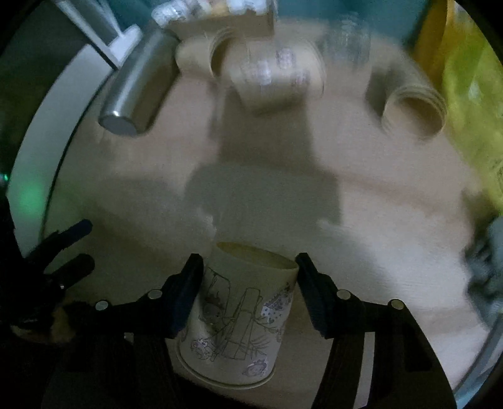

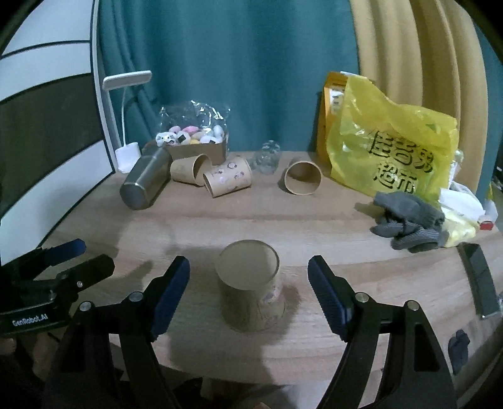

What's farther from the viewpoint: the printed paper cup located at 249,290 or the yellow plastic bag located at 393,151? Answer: The yellow plastic bag.
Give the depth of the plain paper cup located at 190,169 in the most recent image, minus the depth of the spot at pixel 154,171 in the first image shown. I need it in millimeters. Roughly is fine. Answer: 195 millimetres.
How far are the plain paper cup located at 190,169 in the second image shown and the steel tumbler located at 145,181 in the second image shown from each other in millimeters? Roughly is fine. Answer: Around 98 millimetres.
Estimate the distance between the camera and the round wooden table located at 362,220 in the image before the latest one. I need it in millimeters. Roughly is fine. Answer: Around 157 millimetres.
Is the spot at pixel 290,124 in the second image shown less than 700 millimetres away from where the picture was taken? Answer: Yes.
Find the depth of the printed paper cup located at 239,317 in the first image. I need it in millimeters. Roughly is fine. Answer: Around 87 millimetres.
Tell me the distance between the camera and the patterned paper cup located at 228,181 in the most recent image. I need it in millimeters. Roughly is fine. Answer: Around 367 millimetres.
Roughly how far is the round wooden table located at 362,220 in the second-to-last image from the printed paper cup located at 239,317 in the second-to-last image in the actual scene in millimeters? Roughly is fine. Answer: Around 137 millimetres.
